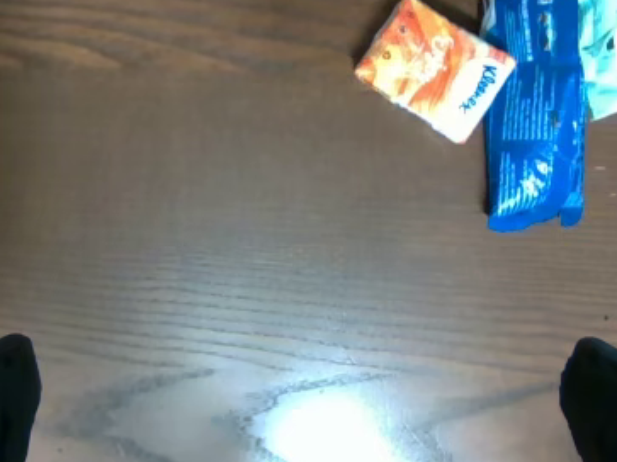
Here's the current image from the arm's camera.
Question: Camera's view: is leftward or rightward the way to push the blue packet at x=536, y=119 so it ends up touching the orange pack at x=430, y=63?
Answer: leftward

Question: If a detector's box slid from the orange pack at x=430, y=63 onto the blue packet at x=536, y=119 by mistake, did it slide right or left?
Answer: right

